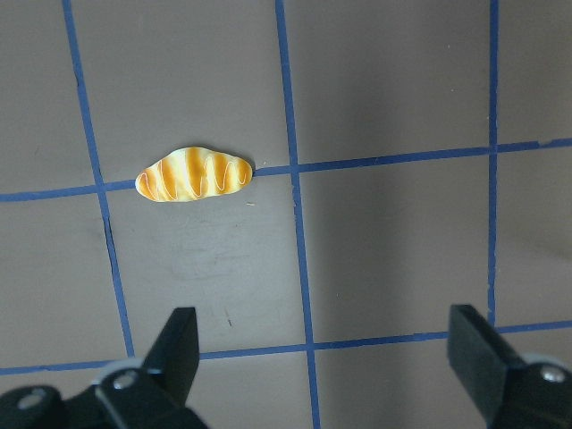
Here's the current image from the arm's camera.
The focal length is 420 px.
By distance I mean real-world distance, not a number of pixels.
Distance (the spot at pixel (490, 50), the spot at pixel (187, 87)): 350 mm.
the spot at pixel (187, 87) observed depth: 486 mm.
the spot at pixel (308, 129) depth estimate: 497 mm.
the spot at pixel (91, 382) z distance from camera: 570 mm.
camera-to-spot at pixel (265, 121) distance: 494 mm.
